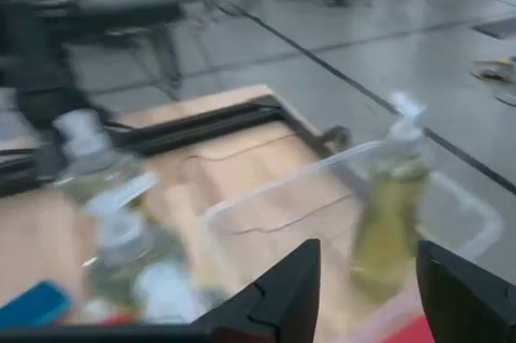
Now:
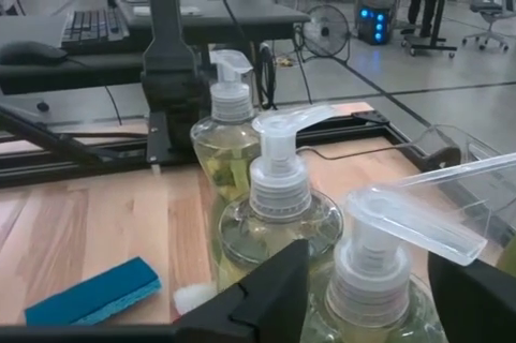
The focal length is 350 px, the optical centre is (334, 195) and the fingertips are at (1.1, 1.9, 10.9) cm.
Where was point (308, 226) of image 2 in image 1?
[156, 256]
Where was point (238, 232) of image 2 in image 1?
[101, 275]
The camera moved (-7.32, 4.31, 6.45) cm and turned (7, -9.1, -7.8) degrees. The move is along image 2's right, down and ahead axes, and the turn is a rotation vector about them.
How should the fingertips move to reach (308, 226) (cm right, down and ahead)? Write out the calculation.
Same point in image 1: (156, 256)
Lens distortion: small
Corrected for the turn = (156, 256) rotated by (-7, 9.1, 7.8) degrees = (209, 275)
Parallax in x = 209 − 308 = -99 px
Pixels from centre = 209 − 334 = -125 px
Depth = (focal length × move right − pixels from centre × move ahead) / parallax = (350 × (-7.32) − (-125) × 6.45) / (-99) = (-2562 − (-806.25)) / (-99) = -1755.75 / (-99) = 17.7 cm
Right of the camera = (x − centre x) × depth / focal length = (308 − 334) × 17.7 / 350 = -1.3 cm
Down from the camera = (y − centre y) × depth / focal length = (226 − 195) × 17.7 / 350 = 1.6 cm
From the fingertips = (right, down, depth) − fingertips = (-1.3, 1.6, 17.7) − (1.1, 1.9, 10.9) = (-2.4, -0.3, 6.8) cm
Between the fingers? no
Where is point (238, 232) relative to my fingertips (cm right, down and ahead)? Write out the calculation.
Same point in image 1: (101, 275)
Lens distortion: small
Corrected for the turn = (101, 275) rotated by (-7, 9.1, 7.8) degrees = (158, 285)
Parallax in x = 158 − 238 = -80 px
Pixels from centre = 158 − 334 = -176 px
Depth = (focal length × move right − pixels from centre × move ahead) / parallax = (350 × (-7.32) − (-176) × 6.45) / (-80) = (-2562 − (-1135.2)) / (-80) = -1426.8 / (-80) = 17.8 cm
Right of the camera = (x − centre x) × depth / focal length = (238 − 334) × 17.8 / 350 = -4.9 cm
Down from the camera = (y − centre y) × depth / focal length = (232 − 195) × 17.8 / 350 = 1.9 cm
From the fingertips = (right, down, depth) − fingertips = (-4.9, 1.9, 17.8) − (1.1, 1.9, 10.9) = (-6.0, 0.0, 6.9) cm
Between the fingers? no
